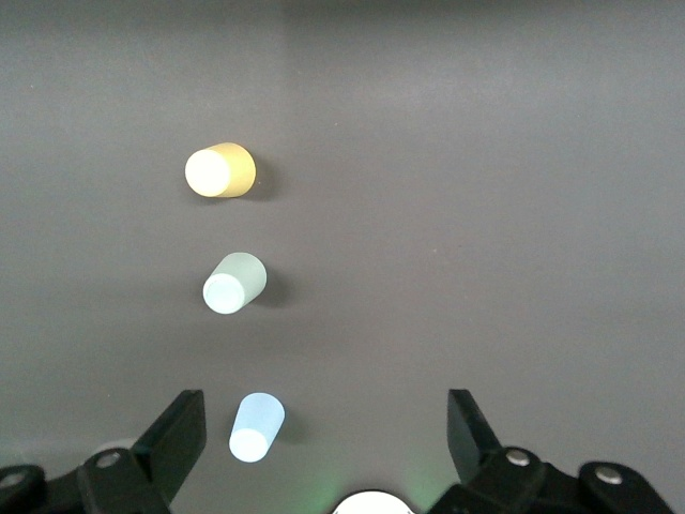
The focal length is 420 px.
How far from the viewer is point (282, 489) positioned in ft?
2.384

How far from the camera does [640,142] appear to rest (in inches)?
21.87

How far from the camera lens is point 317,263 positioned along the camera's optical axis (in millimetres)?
618

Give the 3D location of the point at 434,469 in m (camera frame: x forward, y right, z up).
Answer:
(0.703, 0.151, -0.360)

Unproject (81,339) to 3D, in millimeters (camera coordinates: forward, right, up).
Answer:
(665, -427, -132)

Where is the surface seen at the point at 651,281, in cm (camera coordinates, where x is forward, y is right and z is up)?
(60.4, 45.1, -3.3)

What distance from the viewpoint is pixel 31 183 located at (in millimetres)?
603

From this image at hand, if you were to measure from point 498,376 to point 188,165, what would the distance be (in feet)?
1.799

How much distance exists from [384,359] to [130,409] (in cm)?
43.9

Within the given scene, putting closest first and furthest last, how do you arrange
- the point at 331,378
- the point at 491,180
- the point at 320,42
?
the point at 320,42
the point at 491,180
the point at 331,378

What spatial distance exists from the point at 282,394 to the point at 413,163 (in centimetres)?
41.9

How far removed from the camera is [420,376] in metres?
0.658

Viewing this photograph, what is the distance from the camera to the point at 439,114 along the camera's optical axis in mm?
556

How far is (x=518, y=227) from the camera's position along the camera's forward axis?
1.940ft

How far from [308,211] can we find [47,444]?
2.052ft

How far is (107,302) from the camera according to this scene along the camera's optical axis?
646mm

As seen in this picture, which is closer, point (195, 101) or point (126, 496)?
point (126, 496)

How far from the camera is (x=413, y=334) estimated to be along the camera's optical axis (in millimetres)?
641

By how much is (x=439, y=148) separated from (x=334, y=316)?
0.950 ft

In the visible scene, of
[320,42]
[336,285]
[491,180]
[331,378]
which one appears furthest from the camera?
[331,378]

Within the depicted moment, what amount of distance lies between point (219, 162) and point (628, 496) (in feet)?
1.624

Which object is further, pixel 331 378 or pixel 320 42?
pixel 331 378

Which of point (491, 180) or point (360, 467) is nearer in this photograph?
point (491, 180)
